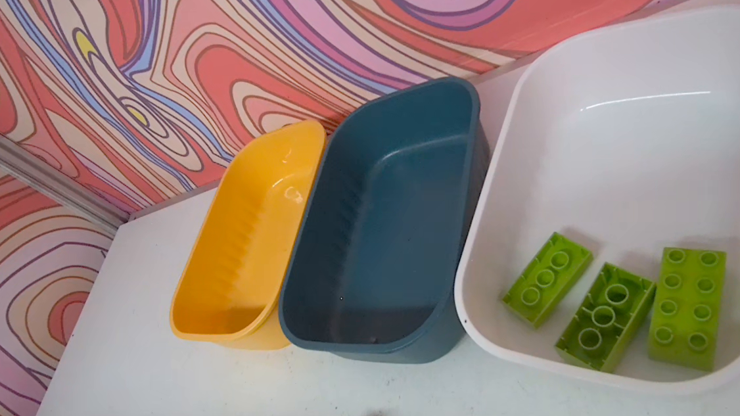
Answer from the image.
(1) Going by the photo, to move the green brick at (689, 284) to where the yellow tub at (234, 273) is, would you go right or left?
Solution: left
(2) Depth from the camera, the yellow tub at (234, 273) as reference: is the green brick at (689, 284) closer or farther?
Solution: closer
